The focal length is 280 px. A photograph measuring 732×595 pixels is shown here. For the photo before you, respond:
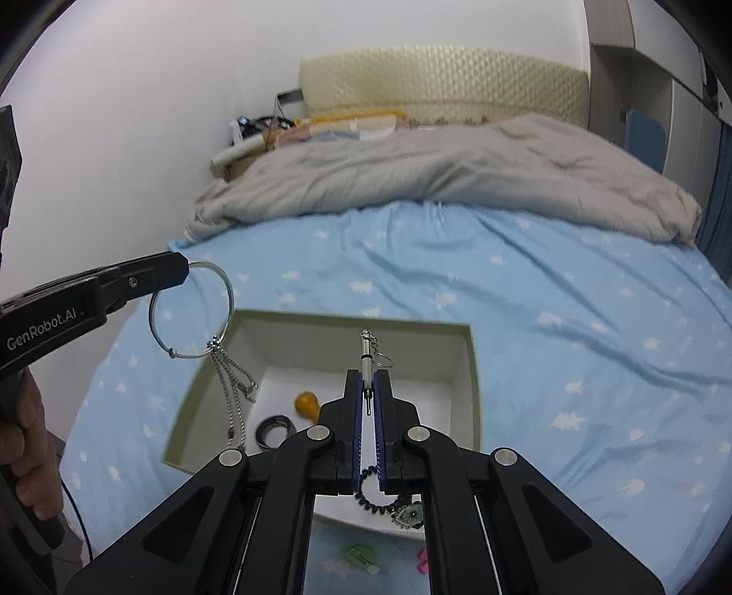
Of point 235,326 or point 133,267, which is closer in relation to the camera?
point 133,267

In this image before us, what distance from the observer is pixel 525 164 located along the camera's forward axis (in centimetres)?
65.2

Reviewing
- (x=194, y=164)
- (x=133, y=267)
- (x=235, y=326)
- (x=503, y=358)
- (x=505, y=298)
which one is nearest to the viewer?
(x=133, y=267)

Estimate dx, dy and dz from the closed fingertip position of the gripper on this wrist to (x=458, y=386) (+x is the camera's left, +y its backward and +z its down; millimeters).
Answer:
(-95, -134, 45)

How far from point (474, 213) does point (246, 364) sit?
525 millimetres

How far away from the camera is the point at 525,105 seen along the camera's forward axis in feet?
3.59

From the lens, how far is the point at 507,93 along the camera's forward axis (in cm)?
108.3

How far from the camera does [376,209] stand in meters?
0.61

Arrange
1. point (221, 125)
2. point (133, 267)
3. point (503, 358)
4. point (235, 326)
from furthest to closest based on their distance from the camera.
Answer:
point (221, 125) > point (503, 358) > point (235, 326) > point (133, 267)

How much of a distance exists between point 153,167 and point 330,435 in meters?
1.36

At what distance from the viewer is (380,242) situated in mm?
506

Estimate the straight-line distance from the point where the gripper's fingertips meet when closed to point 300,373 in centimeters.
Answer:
23.4

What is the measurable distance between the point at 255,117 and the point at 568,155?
1801 millimetres

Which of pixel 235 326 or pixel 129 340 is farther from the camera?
pixel 129 340

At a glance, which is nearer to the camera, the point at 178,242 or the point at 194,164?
the point at 178,242

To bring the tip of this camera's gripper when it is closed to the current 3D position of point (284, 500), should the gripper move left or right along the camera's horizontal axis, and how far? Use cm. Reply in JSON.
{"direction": "left", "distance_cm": 1.9}

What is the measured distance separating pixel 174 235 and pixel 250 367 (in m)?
1.15

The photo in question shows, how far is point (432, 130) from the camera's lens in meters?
0.97

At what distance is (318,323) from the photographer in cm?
27.1

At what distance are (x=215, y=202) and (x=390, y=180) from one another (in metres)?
0.46

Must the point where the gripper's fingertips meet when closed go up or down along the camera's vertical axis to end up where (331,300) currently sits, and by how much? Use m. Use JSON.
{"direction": "up", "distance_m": 0.046}

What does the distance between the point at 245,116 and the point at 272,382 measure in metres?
1.86

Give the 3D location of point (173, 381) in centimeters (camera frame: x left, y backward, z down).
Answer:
(29.5, -35.4, 11.6)

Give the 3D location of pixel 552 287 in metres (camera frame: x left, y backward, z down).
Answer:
(-0.310, -0.385, -0.030)

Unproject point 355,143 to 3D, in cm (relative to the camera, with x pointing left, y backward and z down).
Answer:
(3.1, -97.8, -63.6)

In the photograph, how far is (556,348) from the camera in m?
0.31

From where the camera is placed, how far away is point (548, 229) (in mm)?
492
